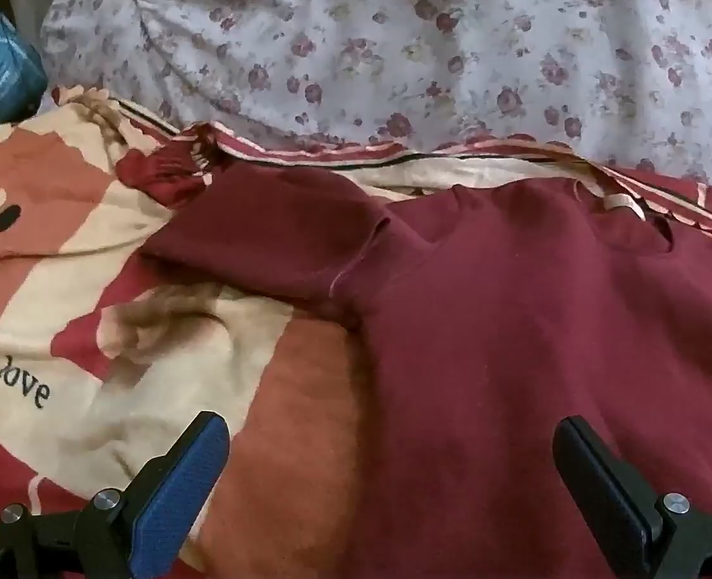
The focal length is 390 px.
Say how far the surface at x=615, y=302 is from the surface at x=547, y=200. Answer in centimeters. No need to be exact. 11 cm.
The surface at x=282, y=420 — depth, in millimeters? 176 mm.
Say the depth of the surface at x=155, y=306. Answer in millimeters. 238 mm.
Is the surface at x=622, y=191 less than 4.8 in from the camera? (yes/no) No.
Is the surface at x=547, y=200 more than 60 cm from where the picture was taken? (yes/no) No.
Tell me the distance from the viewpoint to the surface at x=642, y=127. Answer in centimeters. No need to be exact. 30 cm.
